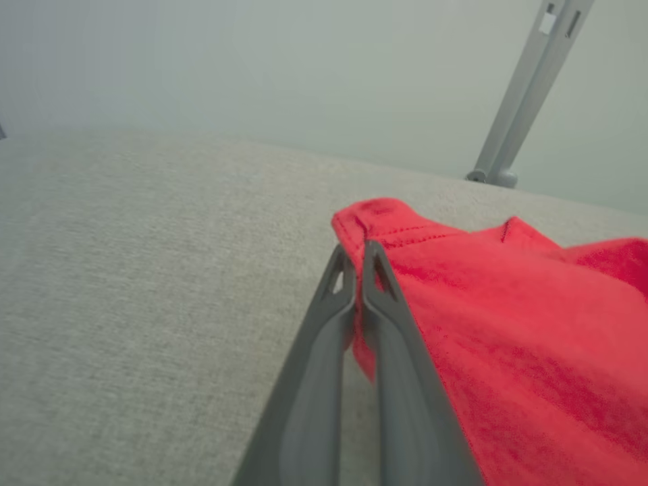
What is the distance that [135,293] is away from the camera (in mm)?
154

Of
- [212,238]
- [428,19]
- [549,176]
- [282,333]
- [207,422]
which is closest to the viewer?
[207,422]

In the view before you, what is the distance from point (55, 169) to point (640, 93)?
2.370ft

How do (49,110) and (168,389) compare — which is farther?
(49,110)

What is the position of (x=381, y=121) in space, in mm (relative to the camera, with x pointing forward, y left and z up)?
(546, -98, 205)

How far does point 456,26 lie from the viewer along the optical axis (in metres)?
0.432

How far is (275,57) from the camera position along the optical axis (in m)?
0.492

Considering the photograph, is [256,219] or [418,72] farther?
[418,72]

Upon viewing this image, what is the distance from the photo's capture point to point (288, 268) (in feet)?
0.560

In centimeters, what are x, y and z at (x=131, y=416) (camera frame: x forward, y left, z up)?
(11.8, 6.6, -6.0)

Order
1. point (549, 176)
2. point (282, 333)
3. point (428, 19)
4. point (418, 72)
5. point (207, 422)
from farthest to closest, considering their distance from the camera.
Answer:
point (549, 176)
point (418, 72)
point (428, 19)
point (282, 333)
point (207, 422)

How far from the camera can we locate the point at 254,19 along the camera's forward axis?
45.7 centimetres

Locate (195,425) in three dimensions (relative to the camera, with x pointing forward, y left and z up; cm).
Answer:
(11.7, 4.4, -6.3)

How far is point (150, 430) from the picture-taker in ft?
0.378

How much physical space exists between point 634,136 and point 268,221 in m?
0.648

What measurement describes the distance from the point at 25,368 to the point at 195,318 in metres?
0.061

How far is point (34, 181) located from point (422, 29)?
0.470 metres

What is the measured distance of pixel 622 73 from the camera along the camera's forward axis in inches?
17.18

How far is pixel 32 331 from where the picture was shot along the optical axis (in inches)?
5.43

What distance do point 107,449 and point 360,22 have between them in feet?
1.692

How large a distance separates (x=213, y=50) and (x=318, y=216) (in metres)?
0.430

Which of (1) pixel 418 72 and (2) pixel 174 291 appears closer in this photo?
(2) pixel 174 291

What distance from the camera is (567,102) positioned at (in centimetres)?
48.0
